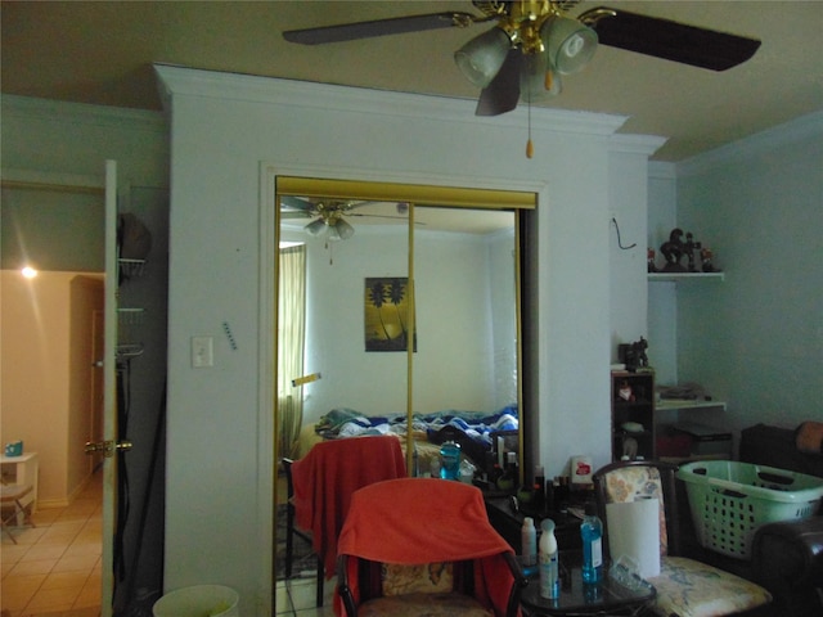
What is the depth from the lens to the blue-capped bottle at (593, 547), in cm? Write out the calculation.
Edge pixels: (590, 511), (591, 584)
Physical size across the line of sight ≈ 26.7 cm
Apparent size = sqrt((591 - 590)^2 + (584 - 511)^2) = 73 px
Focal length ≈ 590 px
Distance = focal length * physical size / apparent size = 590 * 26.7 / 73 = 215.8 cm
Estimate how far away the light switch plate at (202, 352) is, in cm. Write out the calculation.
Edge pixels: (202, 335), (202, 368)
Physical size across the line of sight ≈ 14.0 cm
Apparent size = 368 - 335 = 33 px
Distance = focal length * physical size / apparent size = 590 * 14.0 / 33 = 250.3 cm
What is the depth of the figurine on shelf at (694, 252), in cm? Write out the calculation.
Edge pixels: (690, 232), (697, 272)
Physical size across the line of sight ≈ 26.1 cm
Apparent size = sqrt((697 - 690)^2 + (272 - 232)^2) = 41 px
Distance = focal length * physical size / apparent size = 590 * 26.1 / 41 = 375.6 cm
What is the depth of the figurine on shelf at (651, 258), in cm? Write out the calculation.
Edge pixels: (651, 247), (652, 272)
Physical size across the line of sight ≈ 16.1 cm
Apparent size = sqrt((652 - 651)^2 + (272 - 247)^2) = 25 px
Distance = focal length * physical size / apparent size = 590 * 16.1 / 25 = 380.0 cm
